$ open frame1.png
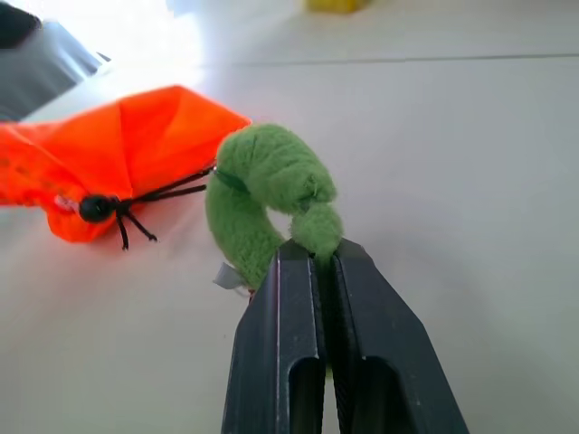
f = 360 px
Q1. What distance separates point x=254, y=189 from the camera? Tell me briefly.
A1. That's 10.3 centimetres.

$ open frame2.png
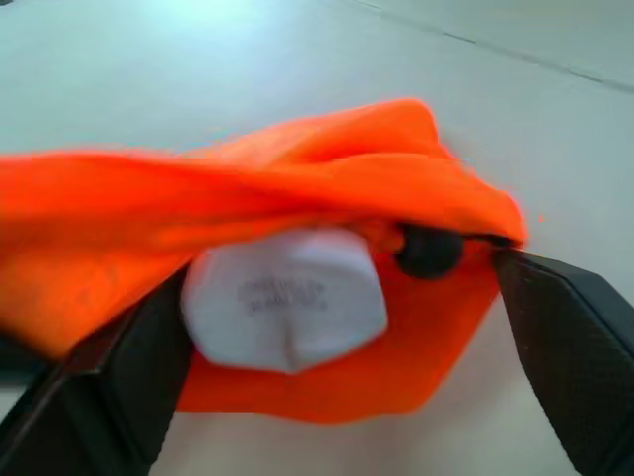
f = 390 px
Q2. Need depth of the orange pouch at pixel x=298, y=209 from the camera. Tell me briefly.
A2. Somewhere near 7.9 centimetres.

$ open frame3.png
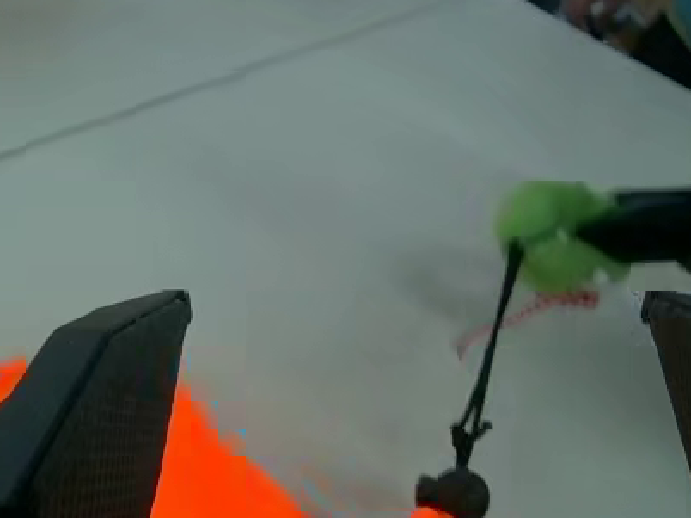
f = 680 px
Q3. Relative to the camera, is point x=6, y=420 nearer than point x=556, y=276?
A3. yes

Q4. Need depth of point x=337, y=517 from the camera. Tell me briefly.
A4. It's about 21.4 centimetres away.

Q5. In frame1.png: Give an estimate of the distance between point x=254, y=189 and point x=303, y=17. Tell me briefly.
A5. roughly 38.8 centimetres

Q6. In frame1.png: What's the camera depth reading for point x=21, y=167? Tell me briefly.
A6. Roughly 24.3 centimetres.

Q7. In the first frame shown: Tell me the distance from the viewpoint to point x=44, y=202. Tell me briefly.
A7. Depth: 24.3 centimetres.

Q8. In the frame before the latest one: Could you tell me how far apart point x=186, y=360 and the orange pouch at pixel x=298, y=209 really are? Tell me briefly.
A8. Best guess: 4.3 centimetres.

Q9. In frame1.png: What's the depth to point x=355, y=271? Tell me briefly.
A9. 7.3 centimetres, roughly.

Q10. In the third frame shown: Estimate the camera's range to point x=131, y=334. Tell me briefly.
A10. The depth is 8.0 centimetres.

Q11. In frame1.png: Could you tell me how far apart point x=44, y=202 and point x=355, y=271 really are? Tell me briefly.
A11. Straight line: 24.8 centimetres.

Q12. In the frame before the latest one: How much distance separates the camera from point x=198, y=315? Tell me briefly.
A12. Its depth is about 8.0 centimetres.

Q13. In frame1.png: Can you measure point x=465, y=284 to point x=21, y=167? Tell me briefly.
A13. That's roughly 27.8 centimetres.

